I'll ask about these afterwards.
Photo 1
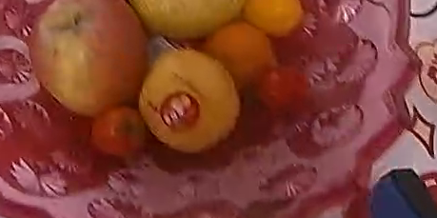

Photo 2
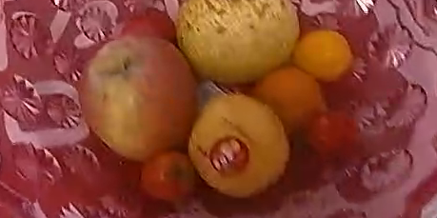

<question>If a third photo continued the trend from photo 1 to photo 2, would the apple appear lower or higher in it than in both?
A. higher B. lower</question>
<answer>B.</answer>
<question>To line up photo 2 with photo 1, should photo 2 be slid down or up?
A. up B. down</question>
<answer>A.</answer>
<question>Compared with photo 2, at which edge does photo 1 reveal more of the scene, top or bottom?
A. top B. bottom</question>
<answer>B.</answer>
